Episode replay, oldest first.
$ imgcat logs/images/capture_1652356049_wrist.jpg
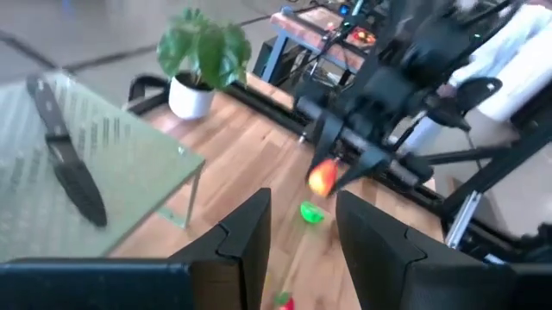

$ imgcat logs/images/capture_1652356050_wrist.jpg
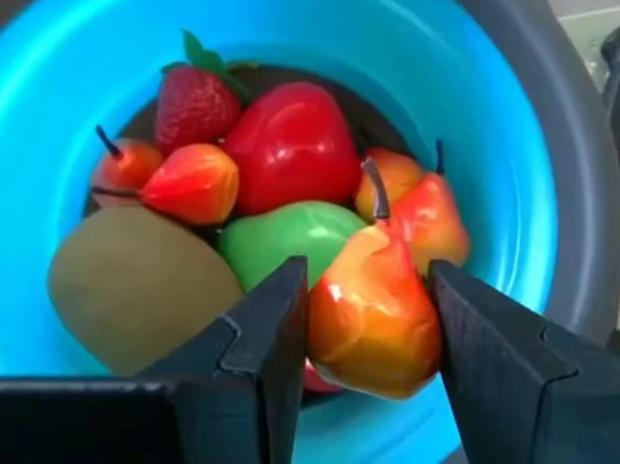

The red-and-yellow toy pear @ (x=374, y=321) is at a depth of 8.9 centimetres.
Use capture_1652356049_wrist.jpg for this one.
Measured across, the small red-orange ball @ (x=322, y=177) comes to 2.9 centimetres.
